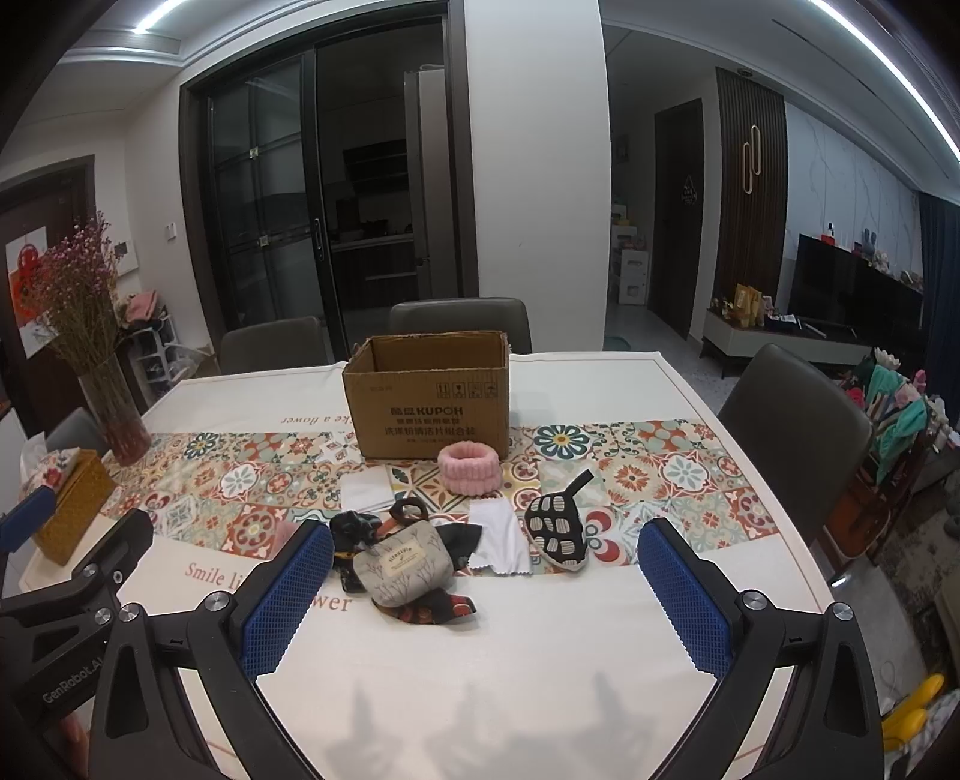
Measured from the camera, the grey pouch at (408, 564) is 35.5 cm away.
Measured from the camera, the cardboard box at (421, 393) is 48.5 cm away.
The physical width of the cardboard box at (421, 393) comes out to 22.5 cm.
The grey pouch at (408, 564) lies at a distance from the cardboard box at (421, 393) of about 22.4 cm.
